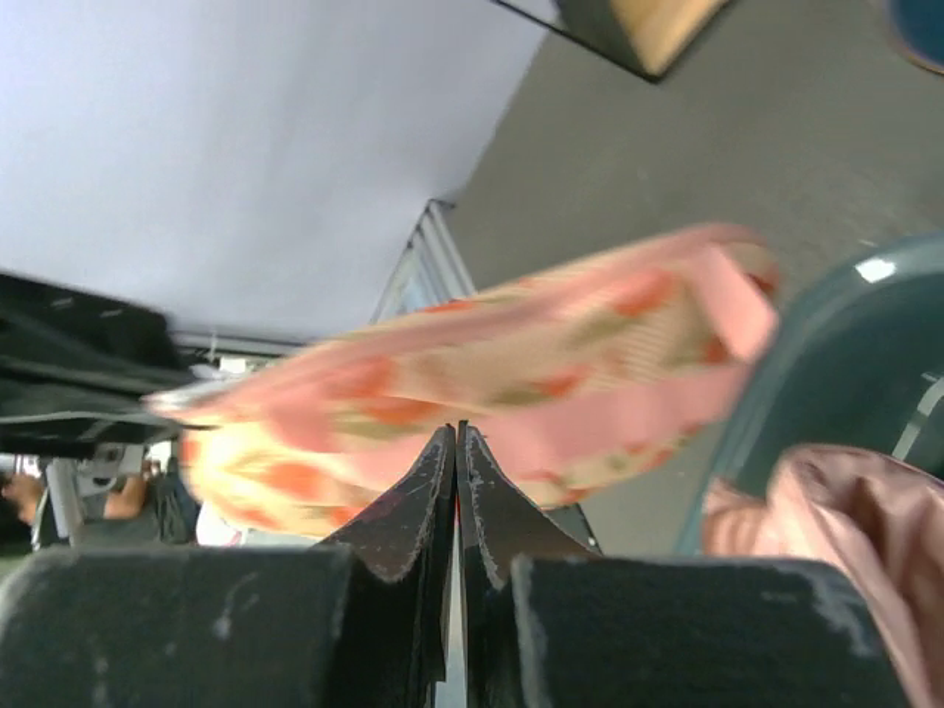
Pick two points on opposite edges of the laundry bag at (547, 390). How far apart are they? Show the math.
Physical span ≈ 22.5 cm
Endpoints: (203, 499), (775, 318)
Span in pixels = √((775 - 203)² + (499 - 318)²) = 600 px
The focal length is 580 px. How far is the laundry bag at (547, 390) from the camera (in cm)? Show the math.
Distance = focal length × physical span / span in pixels = 580 × 22.5 / 600 = 21.8 cm
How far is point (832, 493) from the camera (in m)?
0.22
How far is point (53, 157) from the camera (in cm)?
57.9
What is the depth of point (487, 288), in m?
0.63
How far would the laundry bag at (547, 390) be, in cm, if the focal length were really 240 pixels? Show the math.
Distance = focal length × physical span / span in pixels = 240 × 22.5 / 600 = 9.0 cm
